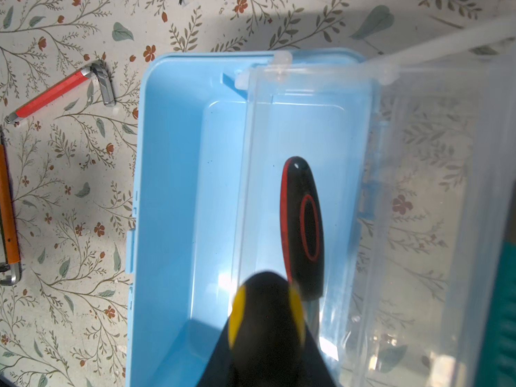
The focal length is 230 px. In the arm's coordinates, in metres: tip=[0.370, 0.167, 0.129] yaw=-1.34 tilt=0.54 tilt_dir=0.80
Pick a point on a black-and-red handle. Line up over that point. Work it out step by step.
Black-and-red handle: at (302, 221)
Where the gripper would land: (305, 248)
Offset right in the image: about 0.011 m
Offset up in the image: about 0.035 m
Image right, in the arm's axes = (cos(yaw), sin(yaw)) = (cos(-1.34), sin(-1.34)) = (0.229, -0.973)
Image up, in the arm's axes = (-sin(yaw), cos(yaw)) = (0.973, 0.229)
Move = offset right * image right + offset up * image up = 0.011 * (0.229, -0.973) + 0.035 * (0.973, 0.229) = (0.037, -0.003) m
Goal = tip + move = (0.370, 0.167) + (0.037, -0.003) = (0.407, 0.164) m
Length of the move = sqrt(0.037^2 + (-0.003)^2) = 0.037 m
Already lined up (within 0.02 m)? 0.037 >= 0.02, so no
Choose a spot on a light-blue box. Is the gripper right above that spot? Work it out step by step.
Light-blue box: at (177, 203)
Where the gripper would land: (305, 248)
Offset right in the image: about -0.109 m
Offset up in the image: about 0.038 m
Image right, in the arm's axes = (cos(yaw), sin(yaw)) = (cos(-1.34), sin(-1.34)) = (0.229, -0.973)
Image up, in the arm's axes = (-sin(yaw), cos(yaw)) = (0.973, 0.229)
Move = offset right * image right + offset up * image up = -0.109 * (0.229, -0.973) + 0.038 * (0.973, 0.229) = (0.012, 0.115) m
Goal = tip + move = (0.370, 0.167) + (0.012, 0.115) = (0.382, 0.282) m
Length of the move = sqrt(0.012^2 + 0.115^2) = 0.116 m
Lined up (within 0.02 m)? 0.116 >= 0.02, so no
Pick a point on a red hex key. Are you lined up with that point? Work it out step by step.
Red hex key: at (51, 93)
Where the gripper would land: (305, 248)
Offset right in the image: about -0.305 m
Offset up in the image: about 0.158 m
Image right, in the arm's axes = (cos(yaw), sin(yaw)) = (cos(-1.34), sin(-1.34)) = (0.229, -0.973)
Image up, in the arm's axes = (-sin(yaw), cos(yaw)) = (0.973, 0.229)
Move = offset right * image right + offset up * image up = -0.305 * (0.229, -0.973) + 0.158 * (0.973, 0.229) = (0.084, 0.333) m
Goal = tip + move = (0.370, 0.167) + (0.084, 0.333) = (0.454, 0.500) m
Length of the move = sqrt(0.084^2 + 0.333^2) = 0.343 m
Lined up (within 0.02 m)? 0.343 >= 0.02, so no
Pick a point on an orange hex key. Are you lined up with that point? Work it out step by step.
Orange hex key: at (5, 203)
Where the gripper would land: (305, 248)
Offset right in the image: about -0.417 m
Offset up in the image: about 0.030 m
Image right, in the arm's axes = (cos(yaw), sin(yaw)) = (cos(-1.34), sin(-1.34)) = (0.229, -0.973)
Image up, in the arm's axes = (-sin(yaw), cos(yaw)) = (0.973, 0.229)
Move = offset right * image right + offset up * image up = -0.417 * (0.229, -0.973) + 0.030 * (0.973, 0.229) = (-0.066, 0.413) m
Goal = tip + move = (0.370, 0.167) + (-0.066, 0.413) = (0.304, 0.580) m
Length of the move = sqrt((-0.066)^2 + 0.413^2) = 0.418 m
Lined up (within 0.02 m)? 0.418 >= 0.02, so no
